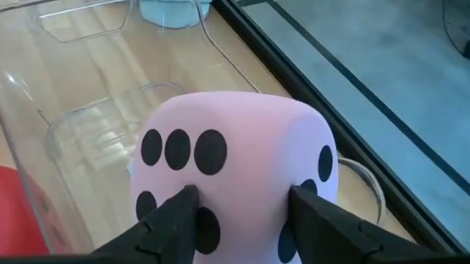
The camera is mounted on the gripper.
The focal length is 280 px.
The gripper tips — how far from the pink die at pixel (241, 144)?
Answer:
2.4 centimeters
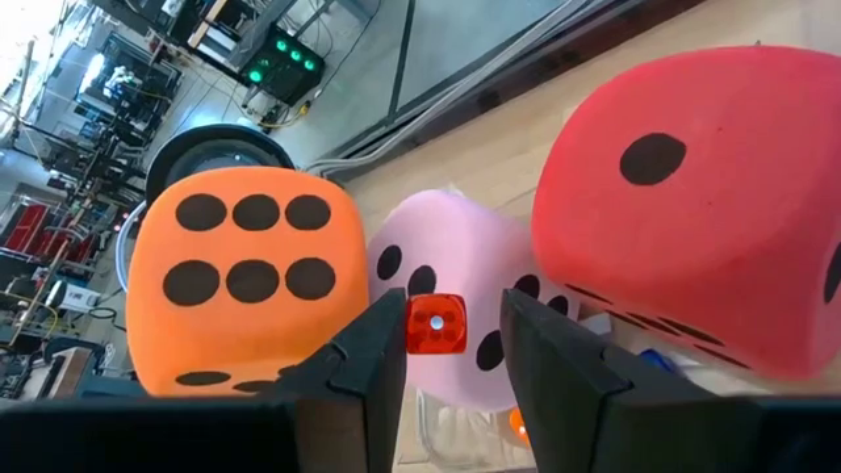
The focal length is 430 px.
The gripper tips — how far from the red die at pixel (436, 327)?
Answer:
1.1 centimeters
